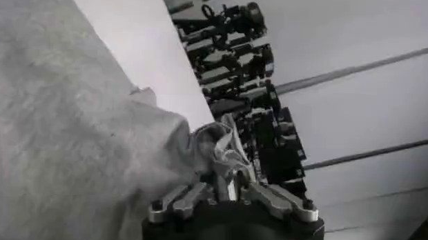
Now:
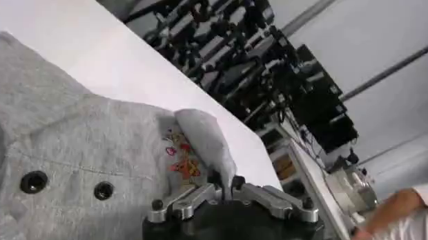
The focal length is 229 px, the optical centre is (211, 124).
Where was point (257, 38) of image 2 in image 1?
[252, 84]
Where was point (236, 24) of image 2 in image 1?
[241, 65]
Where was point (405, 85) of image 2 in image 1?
[356, 176]
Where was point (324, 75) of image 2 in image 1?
[296, 138]
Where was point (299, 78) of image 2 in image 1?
[276, 133]
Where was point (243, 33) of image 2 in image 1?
[244, 74]
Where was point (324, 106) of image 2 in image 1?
[288, 164]
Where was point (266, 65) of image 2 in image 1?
[253, 109]
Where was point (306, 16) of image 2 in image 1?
[297, 85]
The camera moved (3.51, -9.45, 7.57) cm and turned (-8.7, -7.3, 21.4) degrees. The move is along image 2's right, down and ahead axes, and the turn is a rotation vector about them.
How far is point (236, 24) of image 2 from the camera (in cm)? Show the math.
Match in image 1: (241, 65)
Lens distortion: small
Without the rotation = (241, 65) rotated by (8.7, 7.3, -21.4) degrees = (241, 12)
Parallax in y = 12 − 24 = -12 px
Pixels from centre = 12 − 124 = -112 px
Depth = (focal length × move down − pixels from centre × move ahead) ÷ parallax = (229 × (-9.45) − (-112) × 7.57) ÷ (-12) = (-2164.05 − (-847.84)) ÷ (-12) = -1316.21 ÷ (-12) = 109.7 cm
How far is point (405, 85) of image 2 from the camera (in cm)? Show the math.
Match in image 1: (356, 176)
Lens distortion: small
Without the rotation = (356, 176) rotated by (8.7, 7.3, -21.4) degrees = (403, 77)
Parallax in y = 77 − 85 = -8 px, too small to triangulate
Depth by eye ≈ 244.7 cm
